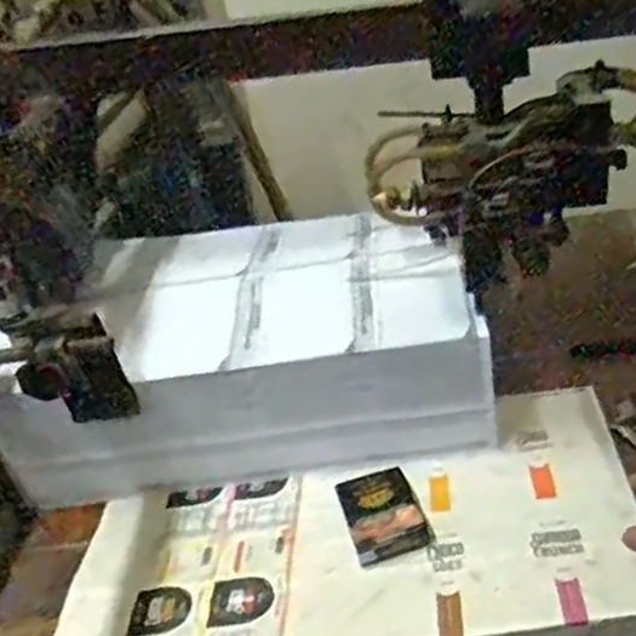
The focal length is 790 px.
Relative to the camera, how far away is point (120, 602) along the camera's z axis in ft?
2.161

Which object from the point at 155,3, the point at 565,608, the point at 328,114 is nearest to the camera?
the point at 565,608

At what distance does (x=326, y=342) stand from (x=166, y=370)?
13.9 centimetres

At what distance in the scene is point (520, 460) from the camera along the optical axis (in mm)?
708

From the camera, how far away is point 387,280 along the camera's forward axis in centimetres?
75.9

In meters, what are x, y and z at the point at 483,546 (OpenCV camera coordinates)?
(0.138, 0.192, 0.633)

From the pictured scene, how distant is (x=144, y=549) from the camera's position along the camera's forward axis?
70.9 cm

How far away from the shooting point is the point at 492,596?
593 millimetres

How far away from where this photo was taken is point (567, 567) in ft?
1.963

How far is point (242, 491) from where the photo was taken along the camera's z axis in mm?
749

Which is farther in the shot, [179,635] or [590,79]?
[590,79]

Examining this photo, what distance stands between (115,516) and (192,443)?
0.100m

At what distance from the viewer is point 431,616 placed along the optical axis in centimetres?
59.0

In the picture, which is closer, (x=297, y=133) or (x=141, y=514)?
(x=141, y=514)

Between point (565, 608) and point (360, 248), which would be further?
point (360, 248)

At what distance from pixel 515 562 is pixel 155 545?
12.42 inches

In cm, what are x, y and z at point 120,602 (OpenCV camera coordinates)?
(-15.7, 23.4, 65.9)

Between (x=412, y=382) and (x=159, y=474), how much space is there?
0.826 ft

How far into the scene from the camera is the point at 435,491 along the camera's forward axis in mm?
700

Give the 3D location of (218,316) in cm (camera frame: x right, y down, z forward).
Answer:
(-8.9, 0.3, 77.3)

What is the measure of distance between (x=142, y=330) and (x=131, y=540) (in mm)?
192

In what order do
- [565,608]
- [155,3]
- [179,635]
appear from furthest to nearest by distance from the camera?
[155,3], [179,635], [565,608]

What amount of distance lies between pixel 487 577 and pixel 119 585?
305mm
